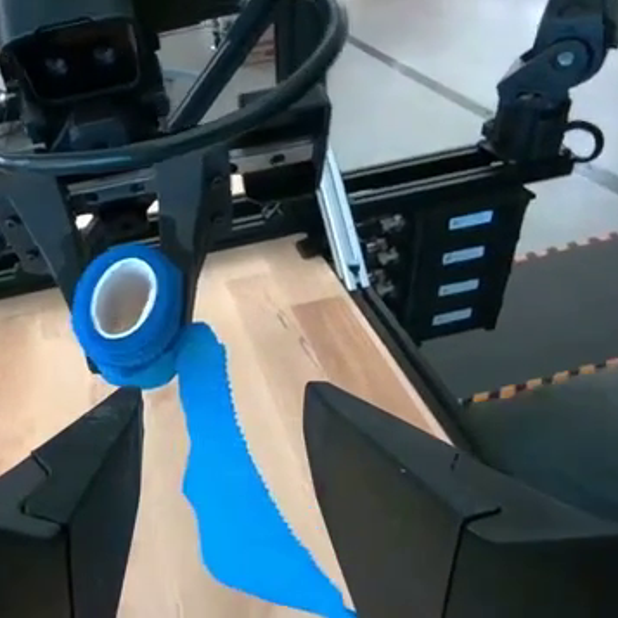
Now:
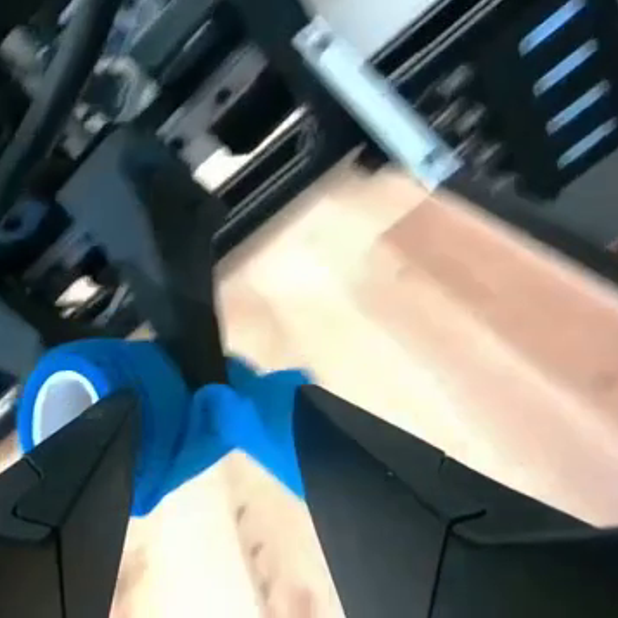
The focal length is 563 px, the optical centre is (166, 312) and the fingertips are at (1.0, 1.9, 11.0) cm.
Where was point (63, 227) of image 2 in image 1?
[116, 173]
